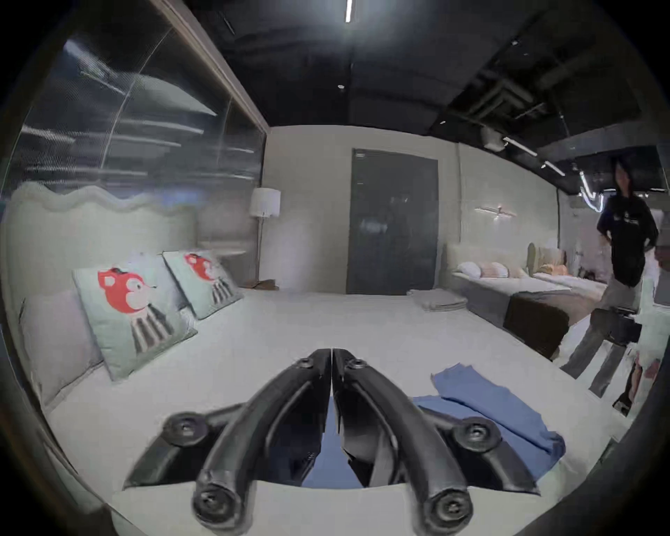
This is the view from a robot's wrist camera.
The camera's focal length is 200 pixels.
**Question:** What's the distance to the surface at (426,340) from the camera position? Tell me briefly.
**Answer:** Close to 0.72 metres.

**Question:** I want to know how far the surface at (344,283) is from the camera. Tell me briefly.
**Answer:** About 3.01 metres from the camera.

**Question:** Depth of the surface at (443,208) from the viewer? Tell me briefly.
**Answer:** 2.85 metres or so.

**Question:** Could you figure out which of the surface at (431,112) and the surface at (191,356) is farther away? Tell me briefly.
**Answer:** My answer is the surface at (431,112).

**Question:** Guess how far the surface at (235,216) is from the lens. Tell me briefly.
**Answer:** About 2.12 metres.

**Question:** how far away is the surface at (445,227) from the camera in this shot
Tell me briefly.
**Answer:** 2.89 metres, roughly.

**Question:** Could you work out the distance between the surface at (426,340) and the surface at (235,216)? Tell me briefly.
**Answer:** Approximately 2.28 metres.

